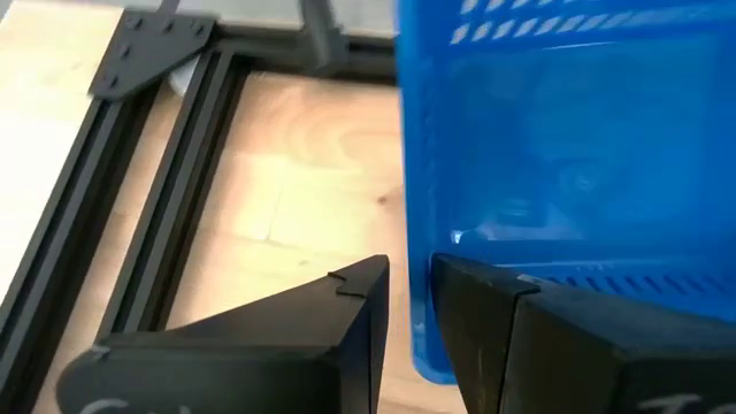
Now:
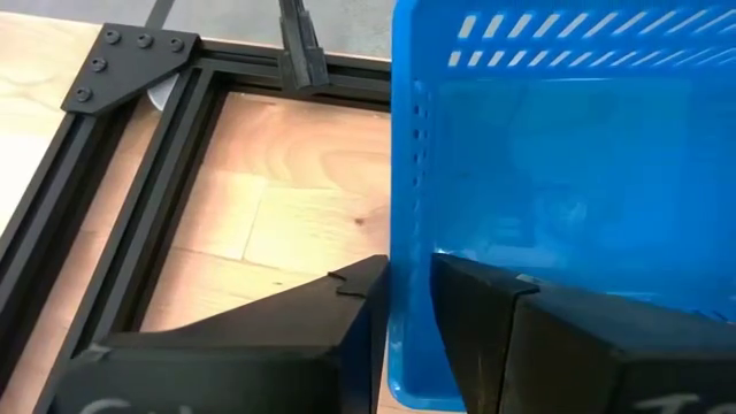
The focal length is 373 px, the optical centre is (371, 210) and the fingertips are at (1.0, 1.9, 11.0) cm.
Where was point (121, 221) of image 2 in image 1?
[149, 204]
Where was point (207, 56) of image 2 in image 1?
[226, 39]
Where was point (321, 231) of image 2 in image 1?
[342, 212]
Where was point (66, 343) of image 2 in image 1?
[105, 318]
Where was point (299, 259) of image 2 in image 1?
[322, 239]
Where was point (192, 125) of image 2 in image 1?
[214, 108]
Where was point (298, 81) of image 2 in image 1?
[317, 60]
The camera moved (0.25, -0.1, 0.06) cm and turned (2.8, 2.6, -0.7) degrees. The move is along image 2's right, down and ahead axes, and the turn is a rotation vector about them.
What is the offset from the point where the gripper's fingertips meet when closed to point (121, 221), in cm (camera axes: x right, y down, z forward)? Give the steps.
Match in image 1: (149, 204)
Lens distortion: small
Without the rotation = (149, 204) rotated by (-2.8, -2.6, 0.7) degrees = (125, 219)
Parallax in x = 125 - 121 = 4 px, too small to triangulate
Depth by eye ~ 18.6 cm
Right of the camera = (x - centre x) * depth / focal length = (121 - 371) * 18.6 / 373 = -12.5 cm
Down from the camera = (y - centre y) * depth / focal length = (221 - 210) * 18.6 / 373 = 0.5 cm
From the fingertips = (right, down, depth) - fingertips = (-12.5, 0.5, 18.6) - (1.0, 1.9, 11.0) = (-13.5, -1.4, 7.6) cm
If I closed now, would that point be between the fingertips? no
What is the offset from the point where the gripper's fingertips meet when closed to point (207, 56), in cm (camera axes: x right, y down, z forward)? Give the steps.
Match in image 1: (226, 39)
Lens distortion: small
Without the rotation = (226, 39) rotated by (-2.8, -2.6, 0.7) degrees = (211, 56)
Parallax in x = 211 - 207 = 4 px, too small to triangulate
Depth by eye ~ 22.0 cm
Right of the camera = (x - centre x) * depth / focal length = (207 - 371) * 22.0 / 373 = -9.7 cm
Down from the camera = (y - centre y) * depth / focal length = (56 - 210) * 22.0 / 373 = -9.1 cm
From the fingertips = (right, down, depth) - fingertips = (-9.7, -9.1, 22.0) - (1.0, 1.9, 11.0) = (-10.7, -11.0, 11.0) cm
If I closed now, would that point be between the fingertips? no
